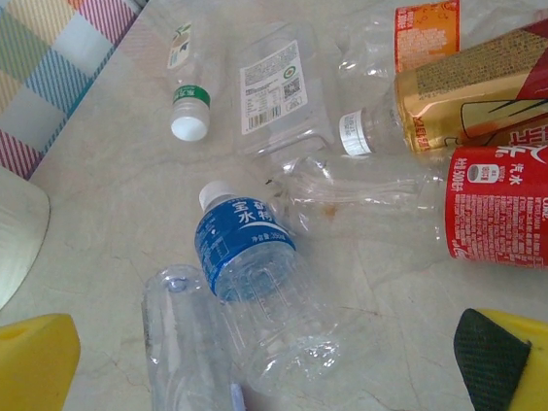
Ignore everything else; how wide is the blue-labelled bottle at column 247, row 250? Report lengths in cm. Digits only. 6.9
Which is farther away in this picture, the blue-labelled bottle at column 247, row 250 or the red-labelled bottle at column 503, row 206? blue-labelled bottle
